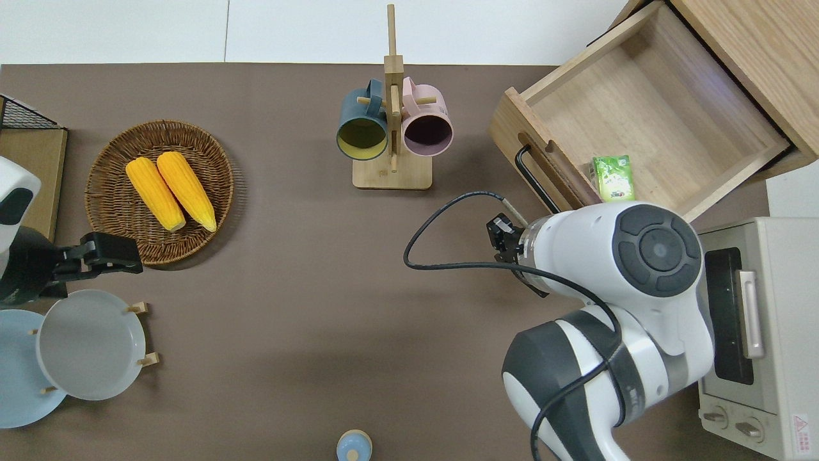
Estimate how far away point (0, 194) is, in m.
0.336
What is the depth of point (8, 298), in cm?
37.7
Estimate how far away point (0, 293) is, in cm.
36.6
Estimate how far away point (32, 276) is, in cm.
38.6
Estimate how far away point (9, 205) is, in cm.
34.3
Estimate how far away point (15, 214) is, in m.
0.349
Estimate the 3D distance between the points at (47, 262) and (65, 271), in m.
0.037
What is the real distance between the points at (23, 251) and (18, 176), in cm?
7.2
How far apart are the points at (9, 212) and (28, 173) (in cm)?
3.3
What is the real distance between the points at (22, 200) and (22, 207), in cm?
0.6
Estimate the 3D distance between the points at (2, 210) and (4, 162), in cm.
4.0
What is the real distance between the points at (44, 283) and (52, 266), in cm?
1.7
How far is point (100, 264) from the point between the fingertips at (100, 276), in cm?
7.5
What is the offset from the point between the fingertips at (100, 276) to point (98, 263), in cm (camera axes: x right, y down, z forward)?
4.1, -2.0, -6.0
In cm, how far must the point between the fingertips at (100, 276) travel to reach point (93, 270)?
7.8
